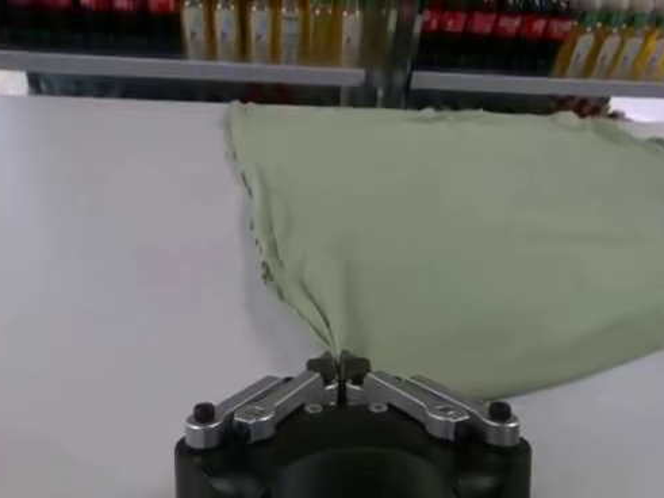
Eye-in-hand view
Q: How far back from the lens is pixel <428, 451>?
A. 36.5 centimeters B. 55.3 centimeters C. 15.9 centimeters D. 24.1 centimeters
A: C
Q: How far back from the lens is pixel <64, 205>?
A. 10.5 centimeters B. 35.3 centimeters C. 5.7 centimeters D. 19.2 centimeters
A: B
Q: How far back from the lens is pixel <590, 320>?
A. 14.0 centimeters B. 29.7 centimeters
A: B
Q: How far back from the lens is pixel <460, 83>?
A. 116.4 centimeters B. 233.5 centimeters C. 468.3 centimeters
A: A
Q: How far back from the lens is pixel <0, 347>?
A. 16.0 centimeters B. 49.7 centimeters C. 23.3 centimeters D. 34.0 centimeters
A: C
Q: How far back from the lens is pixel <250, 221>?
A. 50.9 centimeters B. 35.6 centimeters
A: B
